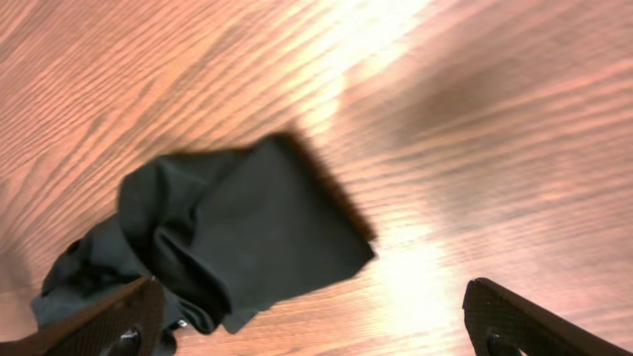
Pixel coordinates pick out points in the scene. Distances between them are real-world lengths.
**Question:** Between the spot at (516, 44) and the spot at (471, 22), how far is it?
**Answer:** 3 cm.

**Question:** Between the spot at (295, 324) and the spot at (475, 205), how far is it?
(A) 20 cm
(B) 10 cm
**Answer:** A

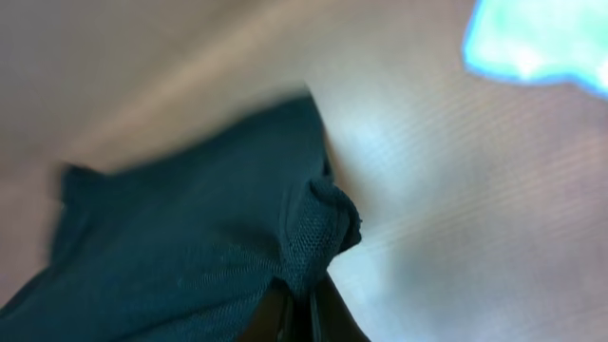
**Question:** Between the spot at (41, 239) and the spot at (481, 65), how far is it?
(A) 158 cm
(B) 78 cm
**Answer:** B

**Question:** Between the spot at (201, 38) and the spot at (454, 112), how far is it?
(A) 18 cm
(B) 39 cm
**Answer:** B

